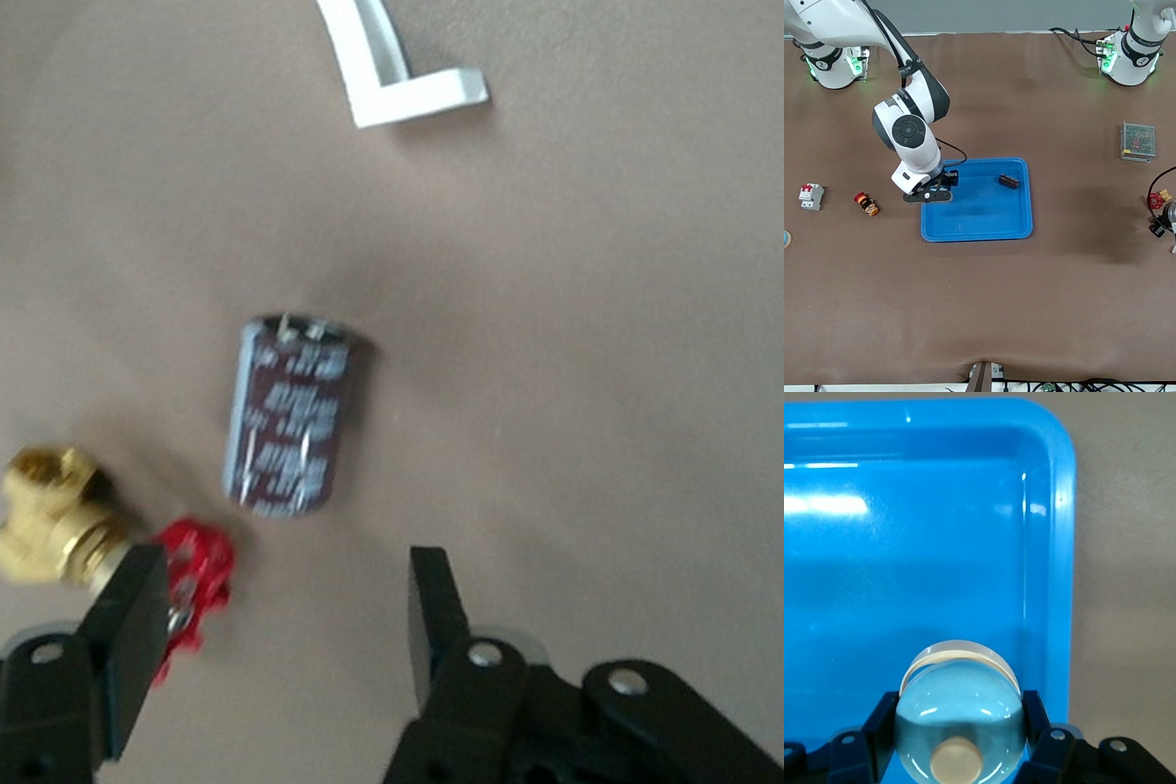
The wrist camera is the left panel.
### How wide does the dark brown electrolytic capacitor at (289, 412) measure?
2.7 cm

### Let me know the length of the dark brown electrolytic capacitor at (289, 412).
5.2 cm

